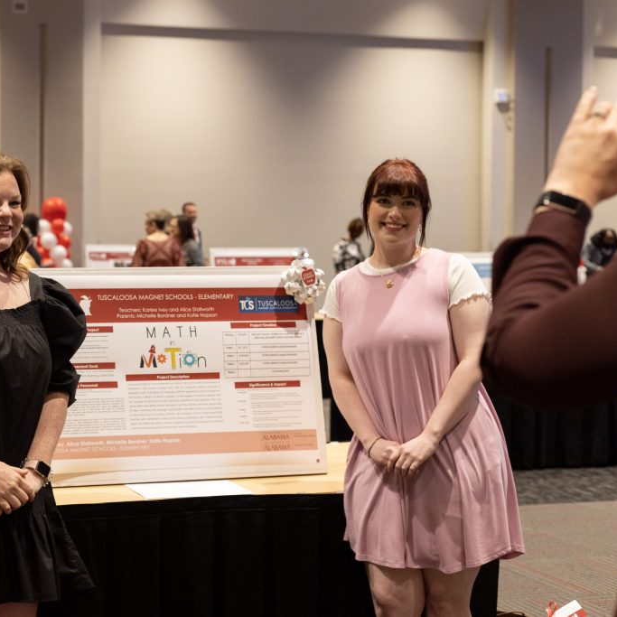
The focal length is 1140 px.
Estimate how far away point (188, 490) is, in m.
3.06
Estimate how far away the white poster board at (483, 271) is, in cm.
764.8
